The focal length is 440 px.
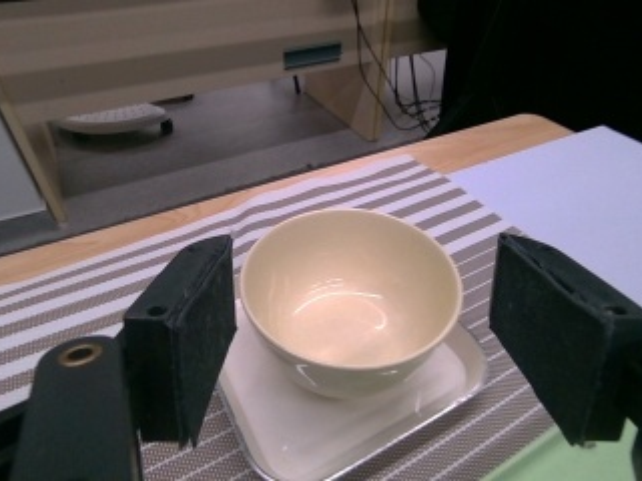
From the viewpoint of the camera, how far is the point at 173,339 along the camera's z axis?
0.221ft

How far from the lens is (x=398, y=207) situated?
0.400m

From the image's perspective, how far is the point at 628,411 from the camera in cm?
6.9

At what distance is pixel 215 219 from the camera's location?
38.6 cm

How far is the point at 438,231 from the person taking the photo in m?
0.375

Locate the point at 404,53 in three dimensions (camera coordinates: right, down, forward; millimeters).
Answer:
(306, -690, 1597)

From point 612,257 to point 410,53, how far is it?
1445mm

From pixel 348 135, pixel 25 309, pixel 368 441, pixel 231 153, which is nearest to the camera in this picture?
pixel 368 441

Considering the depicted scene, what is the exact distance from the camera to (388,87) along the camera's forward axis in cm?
167.5

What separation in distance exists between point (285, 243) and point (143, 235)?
0.581 feet

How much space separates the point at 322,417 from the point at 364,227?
0.119m

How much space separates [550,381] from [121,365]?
2.97 inches

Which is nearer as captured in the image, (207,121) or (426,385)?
(426,385)

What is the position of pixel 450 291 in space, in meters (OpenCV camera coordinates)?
(0.071, 0.028, 0.240)

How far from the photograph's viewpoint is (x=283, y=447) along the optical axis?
0.232 metres

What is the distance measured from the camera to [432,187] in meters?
0.426

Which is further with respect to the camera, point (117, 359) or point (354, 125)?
point (354, 125)

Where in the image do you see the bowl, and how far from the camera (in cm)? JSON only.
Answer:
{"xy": [350, 295], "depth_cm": 30.3}
